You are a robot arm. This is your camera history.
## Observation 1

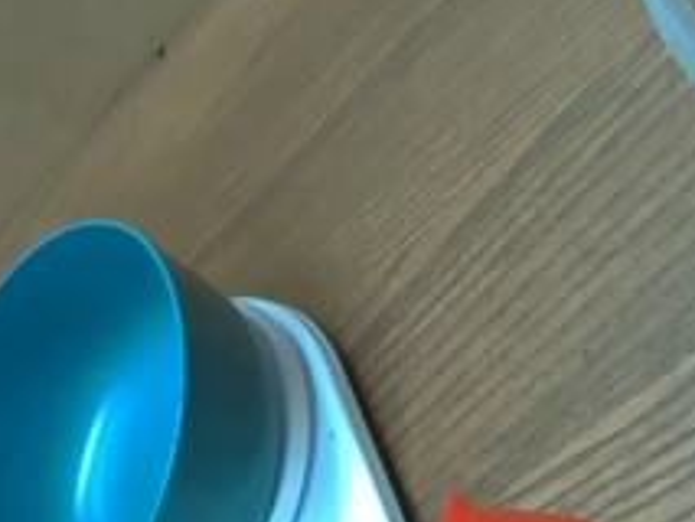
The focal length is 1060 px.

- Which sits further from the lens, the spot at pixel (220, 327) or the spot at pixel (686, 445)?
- The spot at pixel (220, 327).
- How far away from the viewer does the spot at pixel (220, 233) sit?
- 53 cm.
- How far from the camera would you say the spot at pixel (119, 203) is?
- 61 cm.
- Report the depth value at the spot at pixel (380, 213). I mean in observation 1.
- 46 cm.
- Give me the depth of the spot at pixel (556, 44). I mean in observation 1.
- 42 cm.
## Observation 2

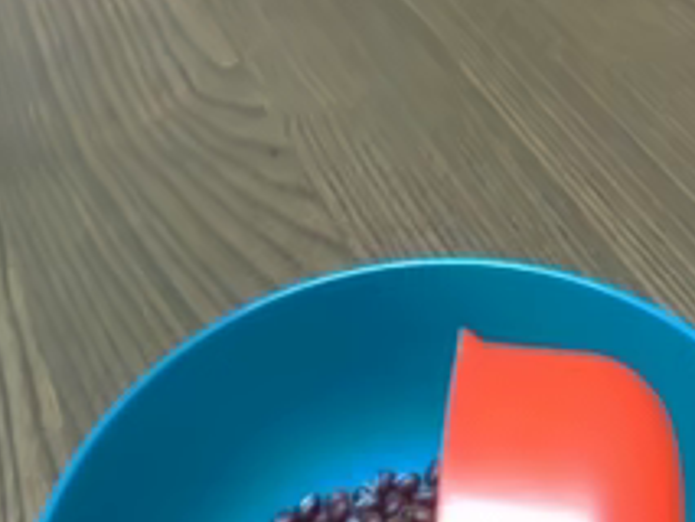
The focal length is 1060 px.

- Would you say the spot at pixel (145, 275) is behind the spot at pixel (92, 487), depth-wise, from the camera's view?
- Yes.
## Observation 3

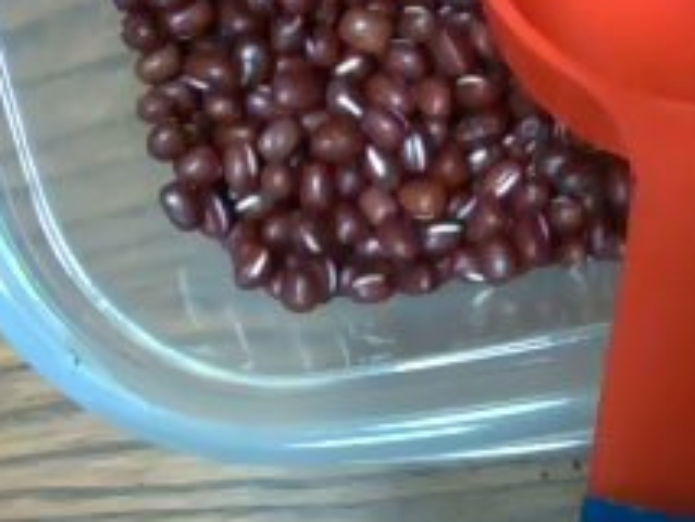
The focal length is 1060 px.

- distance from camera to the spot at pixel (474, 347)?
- 19 cm.
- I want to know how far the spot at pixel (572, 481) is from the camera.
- 19 cm.
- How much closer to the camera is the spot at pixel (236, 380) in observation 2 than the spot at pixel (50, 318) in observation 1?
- 19 cm.
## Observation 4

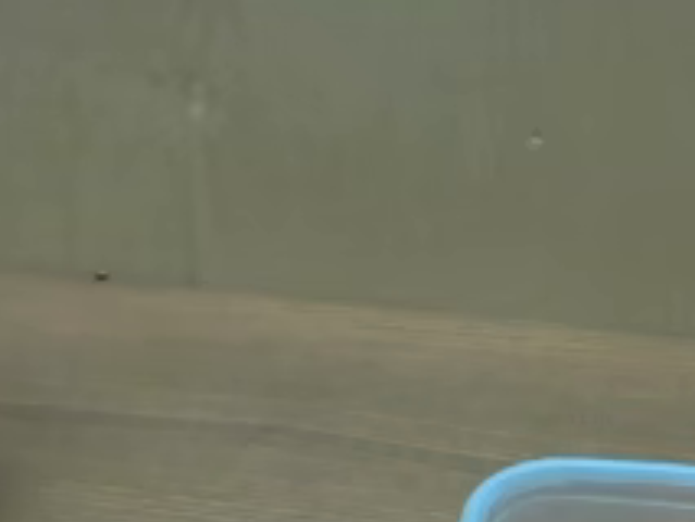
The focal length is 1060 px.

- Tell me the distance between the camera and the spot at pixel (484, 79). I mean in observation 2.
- 48 cm.
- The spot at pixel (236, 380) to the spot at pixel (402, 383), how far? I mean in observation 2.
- 4 cm.
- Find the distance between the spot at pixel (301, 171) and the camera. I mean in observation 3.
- 16 cm.
